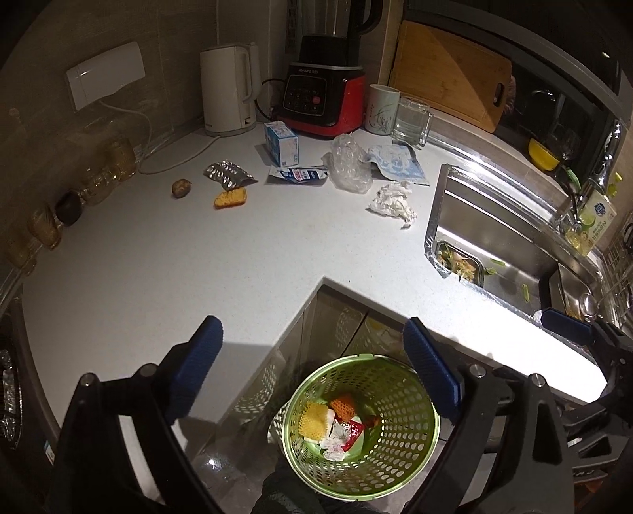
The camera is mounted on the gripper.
| distance camera to the flattened carton @ (299, 174) (mm) | 421 |
| 3D dist the small box @ (282, 143) to the red blender @ (325, 91) (mm) | 199 |
| depth reading for the green perforated bin @ (412, 431) (mm) | 361 |
| the crumpled tissue @ (394, 200) depth from viewpoint (mm) | 372 |
| the white counter @ (198, 257) observed depth (mm) | 308 |
| point (347, 146) camera range (mm) | 425 |
| camera range to the orange peel @ (230, 197) (mm) | 382 |
| direct distance the orange peel @ (230, 197)–the crumpled tissue @ (394, 200) (mm) | 268 |
